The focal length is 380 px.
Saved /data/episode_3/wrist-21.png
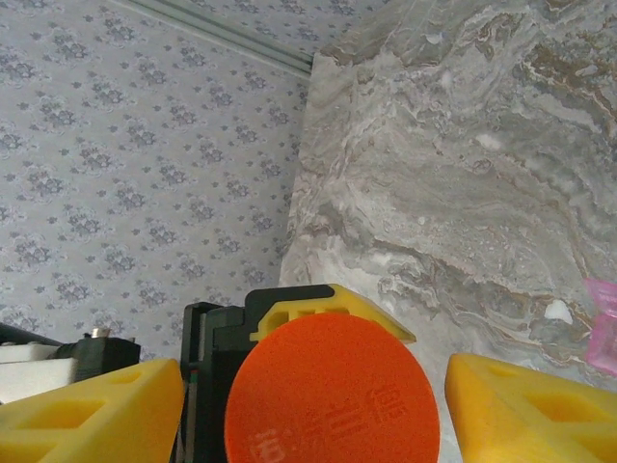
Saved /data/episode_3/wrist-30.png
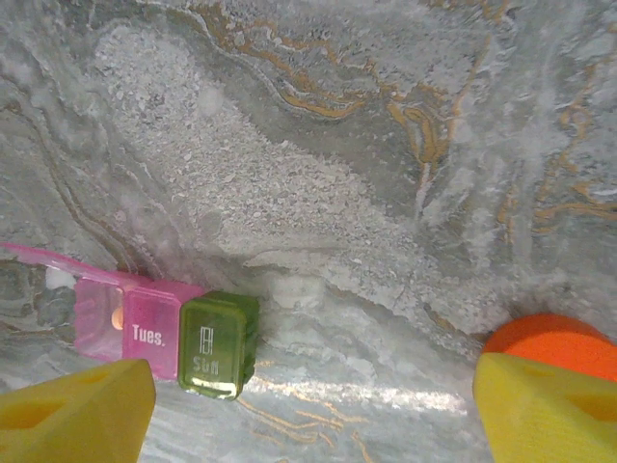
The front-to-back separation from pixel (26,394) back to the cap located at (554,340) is 5.4 centimetres.
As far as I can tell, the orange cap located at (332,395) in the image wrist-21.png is 8.1 centimetres from the camera.
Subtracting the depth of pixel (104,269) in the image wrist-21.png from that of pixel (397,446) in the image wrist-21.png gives -58.3 centimetres.
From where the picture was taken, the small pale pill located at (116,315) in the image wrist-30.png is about 17.8 centimetres away.
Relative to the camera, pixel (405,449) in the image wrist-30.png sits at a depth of 16.5 centimetres.
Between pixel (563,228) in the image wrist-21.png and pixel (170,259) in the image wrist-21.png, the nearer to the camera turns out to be pixel (563,228) in the image wrist-21.png.
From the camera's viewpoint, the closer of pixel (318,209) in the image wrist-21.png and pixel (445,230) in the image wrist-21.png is pixel (445,230) in the image wrist-21.png.
